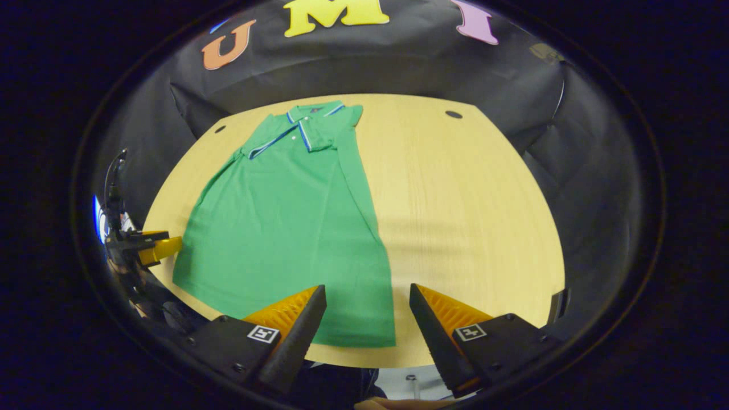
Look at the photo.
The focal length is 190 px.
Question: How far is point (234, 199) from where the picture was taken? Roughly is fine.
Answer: About 11 in

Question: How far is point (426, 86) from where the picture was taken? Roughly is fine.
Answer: About 19 in

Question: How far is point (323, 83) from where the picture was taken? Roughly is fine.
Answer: About 19 in

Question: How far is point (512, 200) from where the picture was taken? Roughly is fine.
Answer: About 10 in

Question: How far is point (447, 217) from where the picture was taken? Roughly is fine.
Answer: About 10 in

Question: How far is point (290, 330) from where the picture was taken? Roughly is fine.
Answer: About 3 in

